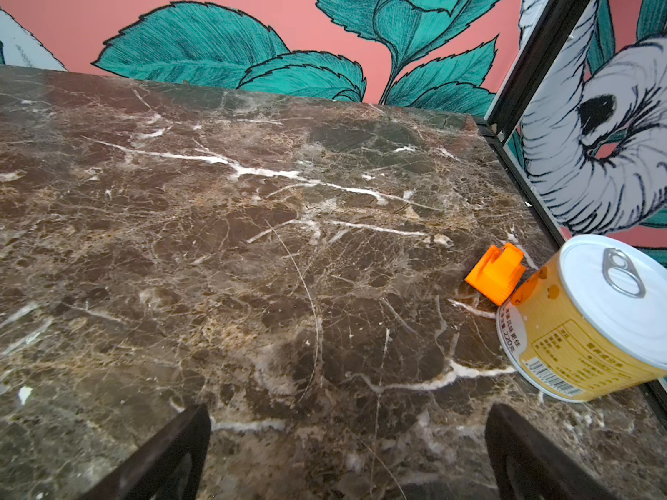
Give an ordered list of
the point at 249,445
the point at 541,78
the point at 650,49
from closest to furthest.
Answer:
the point at 249,445 → the point at 650,49 → the point at 541,78

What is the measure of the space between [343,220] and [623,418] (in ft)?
0.731

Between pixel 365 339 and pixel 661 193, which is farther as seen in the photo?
pixel 661 193

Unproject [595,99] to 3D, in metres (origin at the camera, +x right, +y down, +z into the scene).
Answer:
(0.285, -0.153, 0.297)

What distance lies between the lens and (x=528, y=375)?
0.553 feet

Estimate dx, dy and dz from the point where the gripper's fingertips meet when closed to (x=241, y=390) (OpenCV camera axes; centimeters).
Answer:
(-5.3, 1.9, 6.2)

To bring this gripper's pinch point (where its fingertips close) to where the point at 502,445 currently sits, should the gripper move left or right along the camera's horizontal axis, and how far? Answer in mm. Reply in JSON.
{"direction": "right", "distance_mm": 46}

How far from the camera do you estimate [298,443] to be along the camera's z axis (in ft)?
0.464

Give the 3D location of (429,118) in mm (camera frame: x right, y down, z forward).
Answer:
(124, -158, 361)

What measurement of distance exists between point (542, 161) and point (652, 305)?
0.932 ft

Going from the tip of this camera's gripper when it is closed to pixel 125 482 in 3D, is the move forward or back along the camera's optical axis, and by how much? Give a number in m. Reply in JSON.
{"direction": "back", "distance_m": 0.030}

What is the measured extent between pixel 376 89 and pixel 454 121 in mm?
116

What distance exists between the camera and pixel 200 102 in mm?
326

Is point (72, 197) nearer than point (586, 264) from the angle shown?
No

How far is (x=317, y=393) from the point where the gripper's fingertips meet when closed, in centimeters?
6.9

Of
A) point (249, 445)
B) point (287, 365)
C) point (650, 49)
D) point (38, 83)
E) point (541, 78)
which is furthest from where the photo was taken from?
point (541, 78)

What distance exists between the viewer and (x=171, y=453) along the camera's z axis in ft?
0.241

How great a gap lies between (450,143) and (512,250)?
0.184 metres

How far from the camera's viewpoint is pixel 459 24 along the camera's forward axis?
1.142 ft

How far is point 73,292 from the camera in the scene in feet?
0.590

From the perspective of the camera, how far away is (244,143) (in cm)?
28.8

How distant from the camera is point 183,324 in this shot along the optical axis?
0.174 metres

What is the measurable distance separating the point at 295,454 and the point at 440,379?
9.2cm

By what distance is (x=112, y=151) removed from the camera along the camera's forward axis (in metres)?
0.262

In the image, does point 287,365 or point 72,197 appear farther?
point 72,197

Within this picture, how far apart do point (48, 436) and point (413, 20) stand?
0.465m

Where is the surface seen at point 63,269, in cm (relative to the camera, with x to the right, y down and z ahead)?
(-17.4, 1.2, 18.8)
